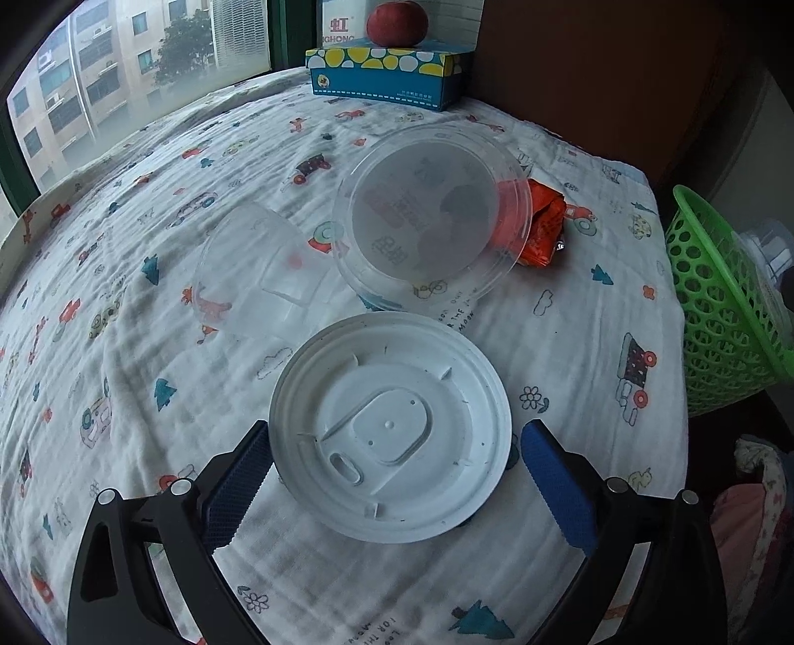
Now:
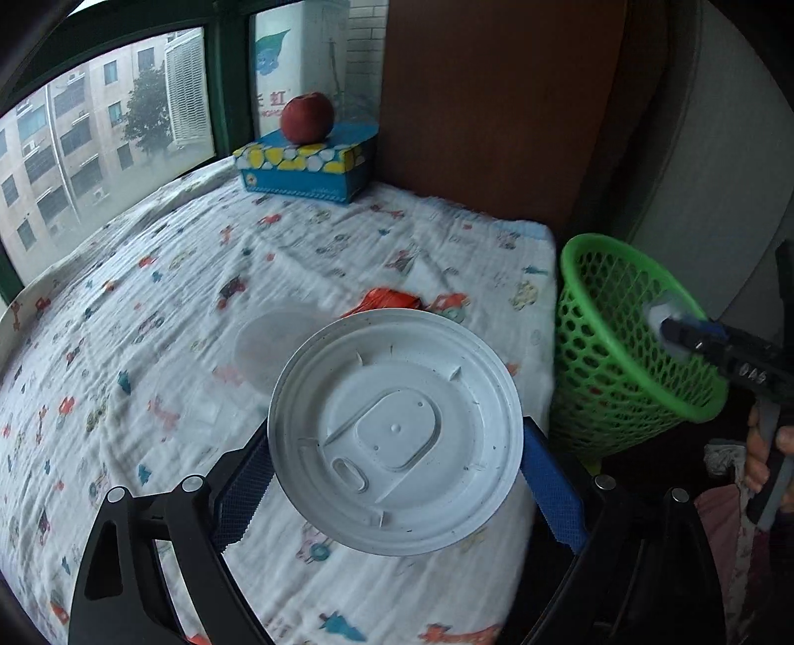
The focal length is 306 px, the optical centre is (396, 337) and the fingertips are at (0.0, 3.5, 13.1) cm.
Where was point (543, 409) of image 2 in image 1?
[680, 339]
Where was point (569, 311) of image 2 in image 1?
[683, 252]
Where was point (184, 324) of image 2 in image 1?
[244, 201]
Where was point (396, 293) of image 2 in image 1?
[540, 183]
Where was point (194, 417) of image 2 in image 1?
[256, 306]
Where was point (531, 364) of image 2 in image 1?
[664, 291]
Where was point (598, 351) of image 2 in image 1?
[714, 294]
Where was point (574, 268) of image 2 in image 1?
[690, 209]
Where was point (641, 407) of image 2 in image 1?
[742, 361]
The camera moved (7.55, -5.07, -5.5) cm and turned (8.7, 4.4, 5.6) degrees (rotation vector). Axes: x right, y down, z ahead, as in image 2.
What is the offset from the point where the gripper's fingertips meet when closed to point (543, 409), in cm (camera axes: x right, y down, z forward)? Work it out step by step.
In image 1: (680, 339)
Lens distortion: too large to triangulate
Depth by eye ≈ 21.5 cm
Right of the camera ≈ 11.5 cm
Down from the camera ≈ 5.6 cm
Offset = (right, down, depth) - fingertips = (11.5, 5.6, 21.5) - (0.0, 3.5, 13.1) = (11.5, 2.1, 8.4) cm
Between the fingers? no
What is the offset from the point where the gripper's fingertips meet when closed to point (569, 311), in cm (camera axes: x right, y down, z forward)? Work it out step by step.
In image 1: (683, 252)
Lens distortion: too large to triangulate
Depth by eye ≈ 27.1 cm
Right of the camera ≈ 17.4 cm
Down from the camera ≈ -2.6 cm
Offset = (right, down, depth) - fingertips = (17.4, -2.6, 27.1) - (0.0, 3.5, 13.1) = (17.4, -6.1, 14.0) cm
Between the fingers? no
